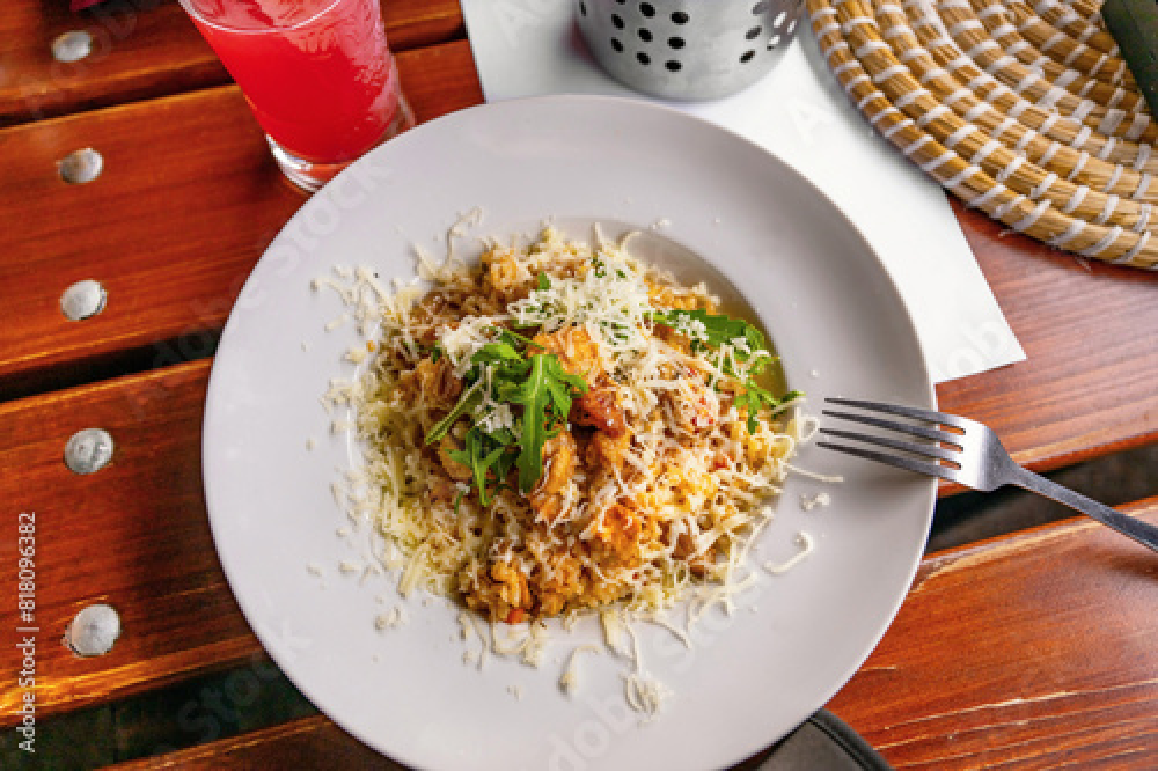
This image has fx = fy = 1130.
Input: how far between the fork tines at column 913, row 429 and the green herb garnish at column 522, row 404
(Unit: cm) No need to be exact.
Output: about 15 cm
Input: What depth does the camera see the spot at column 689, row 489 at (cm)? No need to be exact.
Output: about 43 cm
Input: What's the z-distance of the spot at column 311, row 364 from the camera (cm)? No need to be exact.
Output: about 45 cm
